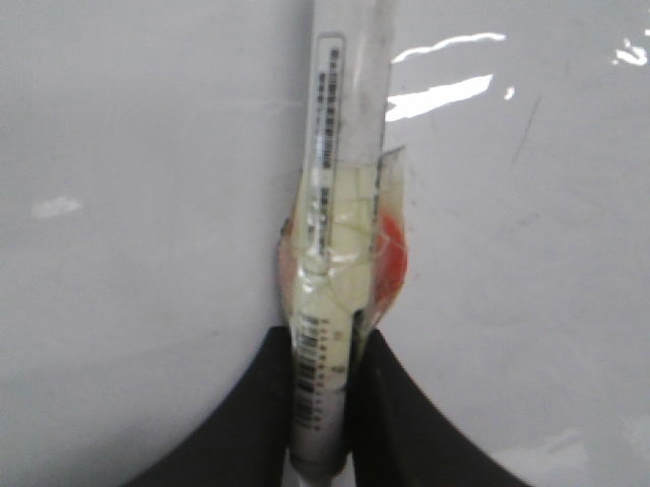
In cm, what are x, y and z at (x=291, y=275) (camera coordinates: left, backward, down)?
(0.7, -10.1, 1.1)

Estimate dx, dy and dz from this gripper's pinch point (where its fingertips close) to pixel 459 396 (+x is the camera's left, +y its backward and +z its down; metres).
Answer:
(-0.035, -0.014, 0.012)

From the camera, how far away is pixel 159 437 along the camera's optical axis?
0.125m

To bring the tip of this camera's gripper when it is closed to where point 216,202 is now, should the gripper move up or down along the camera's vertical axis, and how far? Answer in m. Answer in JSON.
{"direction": "up", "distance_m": 0.038}

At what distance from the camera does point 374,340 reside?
0.106 metres

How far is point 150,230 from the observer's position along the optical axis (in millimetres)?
115

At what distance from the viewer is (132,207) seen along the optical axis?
11.4 centimetres

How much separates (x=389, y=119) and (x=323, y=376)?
0.058 m

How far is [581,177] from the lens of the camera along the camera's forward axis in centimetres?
12.2

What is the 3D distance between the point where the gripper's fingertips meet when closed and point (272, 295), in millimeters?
20

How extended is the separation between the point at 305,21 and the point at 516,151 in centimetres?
5.7

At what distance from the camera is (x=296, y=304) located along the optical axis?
3.91 inches

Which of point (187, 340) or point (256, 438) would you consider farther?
point (187, 340)

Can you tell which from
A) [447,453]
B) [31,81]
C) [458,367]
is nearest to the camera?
[447,453]

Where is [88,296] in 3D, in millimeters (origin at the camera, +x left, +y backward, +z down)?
(55, -116, 17)

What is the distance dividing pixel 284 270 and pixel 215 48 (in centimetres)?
5.0

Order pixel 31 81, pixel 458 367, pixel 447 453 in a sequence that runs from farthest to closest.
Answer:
1. pixel 458 367
2. pixel 31 81
3. pixel 447 453

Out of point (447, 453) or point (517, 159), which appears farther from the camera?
point (517, 159)

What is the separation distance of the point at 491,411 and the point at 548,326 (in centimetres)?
2.7

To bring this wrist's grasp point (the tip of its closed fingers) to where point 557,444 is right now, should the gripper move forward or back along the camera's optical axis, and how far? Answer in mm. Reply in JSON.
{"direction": "forward", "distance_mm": 19}

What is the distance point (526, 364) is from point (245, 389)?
0.080 meters

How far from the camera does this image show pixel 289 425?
0.093m

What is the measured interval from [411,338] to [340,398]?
1.27 inches

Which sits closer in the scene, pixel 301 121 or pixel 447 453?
pixel 447 453

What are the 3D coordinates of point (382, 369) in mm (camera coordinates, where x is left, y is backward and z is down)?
(-10, -93, 27)

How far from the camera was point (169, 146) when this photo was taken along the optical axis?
0.112m

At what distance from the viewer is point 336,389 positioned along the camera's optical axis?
0.099 meters
